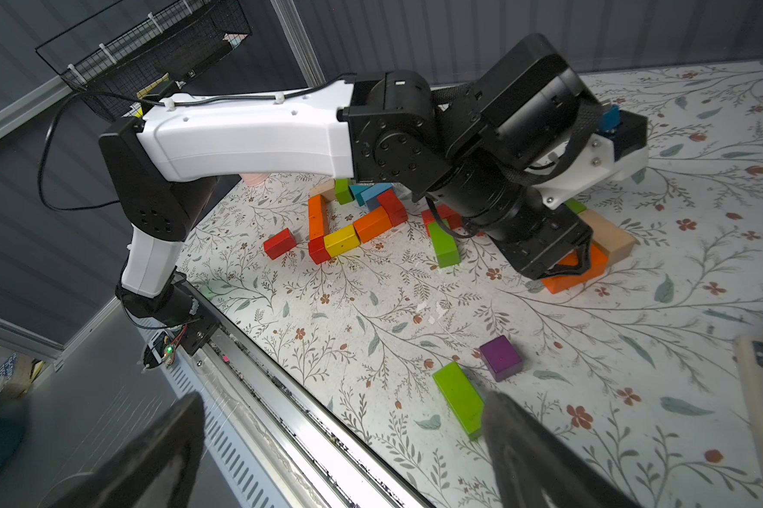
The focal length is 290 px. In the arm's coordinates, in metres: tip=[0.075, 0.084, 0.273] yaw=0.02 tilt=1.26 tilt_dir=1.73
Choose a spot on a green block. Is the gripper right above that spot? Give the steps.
Green block: at (460, 394)
Spot straight below the gripper: (457, 497)
Gap right in the picture ≈ 0.024 m
Gap up in the picture ≈ 0.073 m
Picture right, in the arm's axes = (cos(yaw), sin(yaw)) = (cos(0.02), sin(0.02)) = (1.000, 0.020)
Picture up, in the arm's axes = (-sin(yaw), cos(yaw)) = (-0.020, 1.000)
Move = gap right · picture right + gap up · picture up = 0.024 · (1.000, 0.020) + 0.073 · (-0.020, 1.000) = (0.023, 0.073) m
Target = tip + move = (0.075, 0.084) + (0.023, 0.073) = (0.098, 0.157) m
Distance to move = √(0.023² + 0.073²) = 0.077 m
Lined up (within 0.02 m)? 0.077 ≥ 0.02, so no
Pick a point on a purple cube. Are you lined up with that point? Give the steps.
Purple cube: at (503, 362)
Spot straight below the gripper: (457, 497)
Gap right in the picture ≈ 0.073 m
Gap up in the picture ≈ 0.096 m
Picture right, in the arm's axes = (cos(yaw), sin(yaw)) = (cos(0.02), sin(0.02)) = (1.000, 0.020)
Picture up, in the arm's axes = (-sin(yaw), cos(yaw)) = (-0.020, 1.000)
Move = gap right · picture right + gap up · picture up = 0.073 · (1.000, 0.020) + 0.096 · (-0.020, 1.000) = (0.071, 0.097) m
Target = tip + move = (0.075, 0.084) + (0.071, 0.097) = (0.146, 0.181) m
Distance to move = √(0.071² + 0.097²) = 0.120 m
Lined up (within 0.02 m)? 0.120 ≥ 0.02, so no
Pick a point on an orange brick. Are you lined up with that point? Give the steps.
Orange brick: at (374, 223)
Spot straight below the gripper: (457, 497)
Gap right in the picture ≈ -0.051 m
Gap up in the picture ≈ 0.335 m
Picture right, in the arm's axes = (cos(yaw), sin(yaw)) = (cos(0.02), sin(0.02)) = (1.000, 0.020)
Picture up, in the arm's axes = (-sin(yaw), cos(yaw)) = (-0.020, 1.000)
Move = gap right · picture right + gap up · picture up = -0.051 · (1.000, 0.020) + 0.335 · (-0.020, 1.000) = (-0.058, 0.334) m
Target = tip + move = (0.075, 0.084) + (-0.058, 0.334) = (0.017, 0.418) m
Distance to move = √((-0.058)² + 0.334²) = 0.339 m
Lined up (within 0.02 m)? 0.339 ≥ 0.02, so no
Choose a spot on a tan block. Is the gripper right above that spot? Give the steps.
Tan block: at (612, 239)
Spot straight below the gripper: (457, 497)
Gap right in the picture ≈ 0.222 m
Gap up in the picture ≈ 0.201 m
Picture right, in the arm's axes = (cos(yaw), sin(yaw)) = (cos(0.02), sin(0.02)) = (1.000, 0.020)
Picture up, in the arm's axes = (-sin(yaw), cos(yaw)) = (-0.020, 1.000)
Move = gap right · picture right + gap up · picture up = 0.222 · (1.000, 0.020) + 0.201 · (-0.020, 1.000) = (0.218, 0.205) m
Target = tip + move = (0.075, 0.084) + (0.218, 0.205) = (0.293, 0.289) m
Distance to move = √(0.218² + 0.205²) = 0.299 m
Lined up (within 0.02 m)? 0.299 ≥ 0.02, so no
